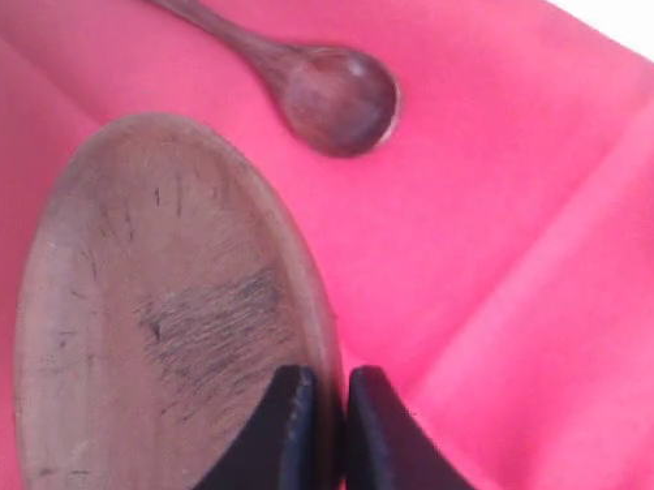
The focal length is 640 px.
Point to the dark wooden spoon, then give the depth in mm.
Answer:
[309, 78], 251 mm

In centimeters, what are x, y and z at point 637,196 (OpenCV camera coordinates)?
(10.6, -1.7, 22.1)

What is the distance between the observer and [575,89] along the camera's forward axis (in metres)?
0.232

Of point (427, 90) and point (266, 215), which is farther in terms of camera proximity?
point (427, 90)

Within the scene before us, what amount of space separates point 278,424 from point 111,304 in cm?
9.0

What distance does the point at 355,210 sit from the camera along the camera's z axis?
0.245 metres

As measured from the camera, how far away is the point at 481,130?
240mm

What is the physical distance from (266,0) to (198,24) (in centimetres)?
3.1

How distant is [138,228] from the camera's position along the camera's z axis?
0.518 ft

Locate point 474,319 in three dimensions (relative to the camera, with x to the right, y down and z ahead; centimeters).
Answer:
(5.3, 2.7, 23.1)

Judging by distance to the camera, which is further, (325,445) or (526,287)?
(526,287)

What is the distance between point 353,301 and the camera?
241 millimetres

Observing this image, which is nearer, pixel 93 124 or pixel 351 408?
pixel 351 408

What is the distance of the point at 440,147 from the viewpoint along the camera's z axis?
24.2cm

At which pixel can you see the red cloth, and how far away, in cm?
(537, 209), 23.1 cm

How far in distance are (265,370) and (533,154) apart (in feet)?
0.487

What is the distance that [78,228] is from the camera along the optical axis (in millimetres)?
174

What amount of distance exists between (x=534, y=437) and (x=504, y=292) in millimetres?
49

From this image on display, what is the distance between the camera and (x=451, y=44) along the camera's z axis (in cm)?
24.4

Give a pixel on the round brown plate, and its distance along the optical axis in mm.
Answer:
[159,339], 154 mm
